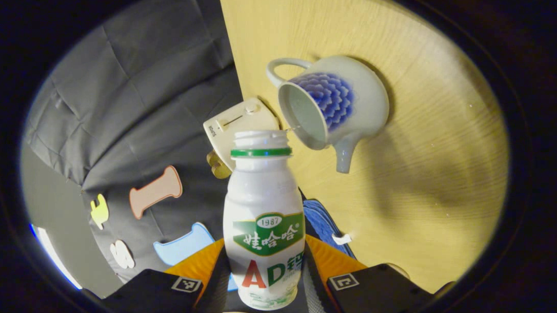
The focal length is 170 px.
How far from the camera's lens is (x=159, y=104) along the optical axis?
443 millimetres

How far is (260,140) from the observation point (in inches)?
3.56

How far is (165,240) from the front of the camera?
1.453ft

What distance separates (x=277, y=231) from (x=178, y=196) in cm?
57.7

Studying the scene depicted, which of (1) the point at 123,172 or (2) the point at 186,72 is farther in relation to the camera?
(1) the point at 123,172

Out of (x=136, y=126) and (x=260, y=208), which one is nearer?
(x=260, y=208)

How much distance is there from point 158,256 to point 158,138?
55.7 cm

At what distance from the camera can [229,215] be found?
0.296 ft

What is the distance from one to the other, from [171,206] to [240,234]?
0.578 meters

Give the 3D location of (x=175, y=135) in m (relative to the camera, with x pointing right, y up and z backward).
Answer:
(-0.371, 0.095, -0.507)

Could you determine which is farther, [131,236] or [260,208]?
[131,236]

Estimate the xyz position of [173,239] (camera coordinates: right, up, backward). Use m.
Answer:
(-0.388, -0.352, -0.447)

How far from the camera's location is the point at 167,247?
428 millimetres

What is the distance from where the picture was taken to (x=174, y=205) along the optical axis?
0.495 m

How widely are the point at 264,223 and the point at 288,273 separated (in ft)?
0.187

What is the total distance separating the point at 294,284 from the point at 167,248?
0.613 meters

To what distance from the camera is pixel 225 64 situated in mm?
491

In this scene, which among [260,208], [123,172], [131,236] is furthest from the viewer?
[123,172]

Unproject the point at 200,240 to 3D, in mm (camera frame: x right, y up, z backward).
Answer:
(-266, -330, -450)

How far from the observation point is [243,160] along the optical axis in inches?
3.57

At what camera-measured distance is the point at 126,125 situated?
430mm

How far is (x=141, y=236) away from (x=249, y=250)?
737 millimetres

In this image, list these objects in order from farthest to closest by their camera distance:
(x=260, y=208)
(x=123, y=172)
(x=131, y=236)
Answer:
(x=123, y=172), (x=131, y=236), (x=260, y=208)
